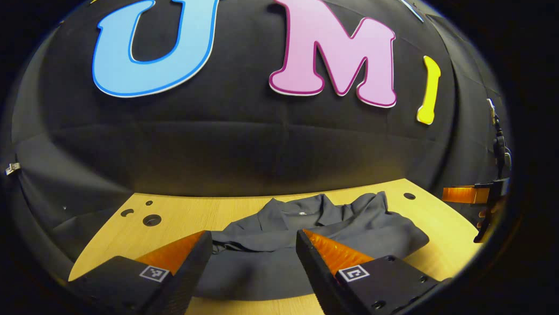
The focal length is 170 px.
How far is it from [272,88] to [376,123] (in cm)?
30.3

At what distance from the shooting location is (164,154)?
331 millimetres

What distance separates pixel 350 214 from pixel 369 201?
0.07 m

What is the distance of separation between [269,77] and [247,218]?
36.3 centimetres

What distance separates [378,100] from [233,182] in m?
0.45

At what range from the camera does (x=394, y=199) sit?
1.654 feet

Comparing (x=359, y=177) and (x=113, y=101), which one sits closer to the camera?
(x=113, y=101)

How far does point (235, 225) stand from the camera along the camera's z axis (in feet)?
1.17

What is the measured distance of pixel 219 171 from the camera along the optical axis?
397 mm

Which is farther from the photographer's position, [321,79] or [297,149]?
[297,149]

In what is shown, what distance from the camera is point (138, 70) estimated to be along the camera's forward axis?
20.5 centimetres

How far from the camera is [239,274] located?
21.8cm

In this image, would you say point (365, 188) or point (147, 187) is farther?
point (365, 188)

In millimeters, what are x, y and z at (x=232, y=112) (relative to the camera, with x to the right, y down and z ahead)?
(-89, -101, 316)

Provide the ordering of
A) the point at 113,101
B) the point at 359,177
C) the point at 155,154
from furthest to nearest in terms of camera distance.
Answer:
the point at 359,177 → the point at 155,154 → the point at 113,101

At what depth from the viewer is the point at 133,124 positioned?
26.4 cm

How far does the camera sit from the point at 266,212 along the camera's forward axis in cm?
41.7

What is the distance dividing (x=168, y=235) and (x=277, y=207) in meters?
0.28

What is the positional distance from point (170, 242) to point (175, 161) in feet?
0.72

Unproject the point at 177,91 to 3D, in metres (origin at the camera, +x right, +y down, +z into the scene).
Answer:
(-0.188, -0.144, 0.260)

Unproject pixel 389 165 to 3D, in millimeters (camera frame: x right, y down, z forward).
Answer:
(411, 31, 539)

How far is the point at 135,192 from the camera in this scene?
0.40 m

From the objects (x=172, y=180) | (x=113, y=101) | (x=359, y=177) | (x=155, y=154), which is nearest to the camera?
(x=113, y=101)
